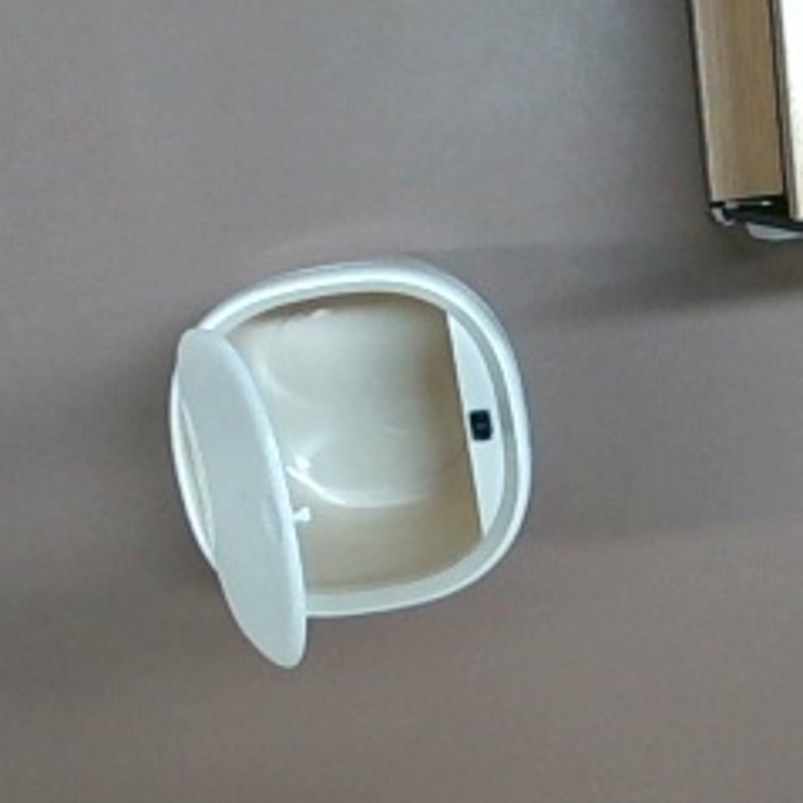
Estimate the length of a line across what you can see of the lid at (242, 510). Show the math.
Actual span ≈ 12.4 cm
Endpoints: (202, 332), (277, 663)
Span in the image = √((277 - 202)² + (663 - 332)²) = 339 px
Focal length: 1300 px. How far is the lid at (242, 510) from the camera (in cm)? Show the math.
Distance = focal length · actual span / span in the image = 1300 · 12.4 / 339 = 47.6 cm
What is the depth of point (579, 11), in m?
0.59
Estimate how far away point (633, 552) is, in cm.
63.8
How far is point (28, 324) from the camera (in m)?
0.61
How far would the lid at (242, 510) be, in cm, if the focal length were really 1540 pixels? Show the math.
Distance = focal length · actual span / span in the image = 1540 · 12.4 / 339 = 56.3 cm
